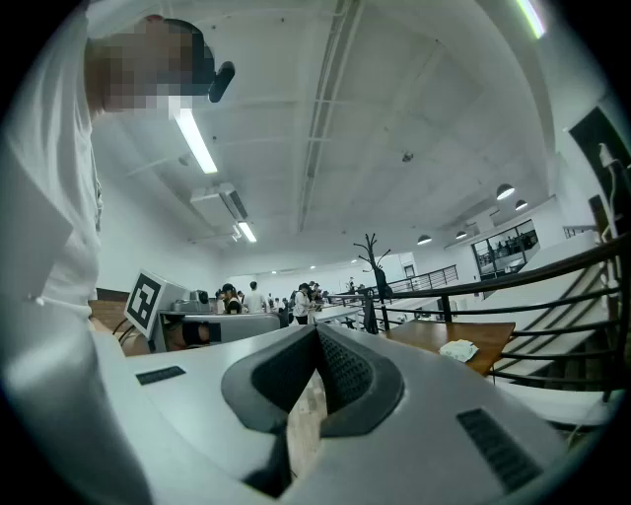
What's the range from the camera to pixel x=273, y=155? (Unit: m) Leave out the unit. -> 2.27
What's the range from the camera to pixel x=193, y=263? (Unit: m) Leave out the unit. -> 3.35
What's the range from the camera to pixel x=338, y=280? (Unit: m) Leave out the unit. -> 5.66
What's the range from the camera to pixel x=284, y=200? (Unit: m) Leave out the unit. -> 3.58
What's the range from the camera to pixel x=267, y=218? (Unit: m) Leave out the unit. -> 4.17
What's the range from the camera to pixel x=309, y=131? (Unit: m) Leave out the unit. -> 1.90
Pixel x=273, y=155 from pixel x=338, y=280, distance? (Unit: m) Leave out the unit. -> 4.66
